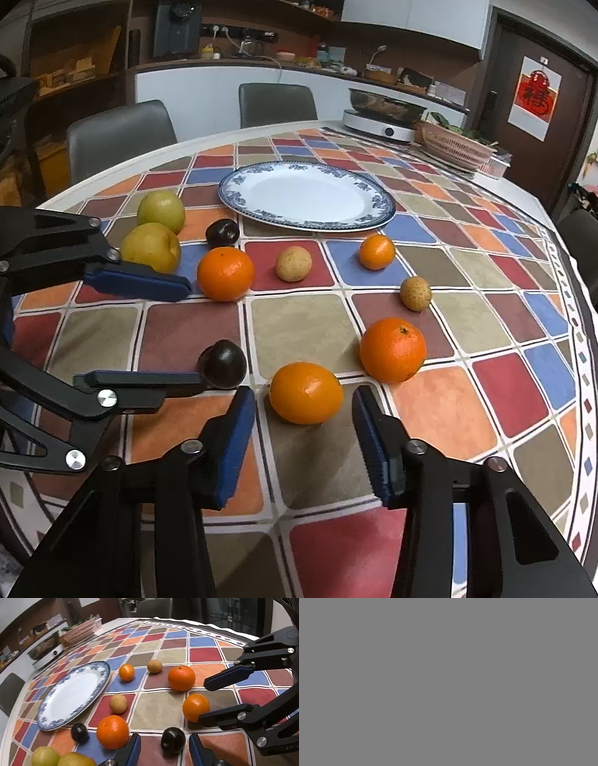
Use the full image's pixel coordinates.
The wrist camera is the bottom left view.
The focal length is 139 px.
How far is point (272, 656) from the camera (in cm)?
9.3
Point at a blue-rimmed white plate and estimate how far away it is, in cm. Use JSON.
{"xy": [76, 693], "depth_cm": 25.8}
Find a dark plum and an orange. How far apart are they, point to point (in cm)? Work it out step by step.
Dark plum: pixel (173, 743), depth: about 12.8 cm
Orange: pixel (195, 708), depth: about 14.5 cm
Difference across the image: about 4.1 cm
Depth difference = 14.5 - 12.8 = 1.7 cm
Straight-line distance = sqrt(difference across the image^2 + depth difference^2) = sqrt(4.1^2 + 1.7^2) = 4.4 cm
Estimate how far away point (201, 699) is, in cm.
15.1
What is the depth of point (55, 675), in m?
0.392
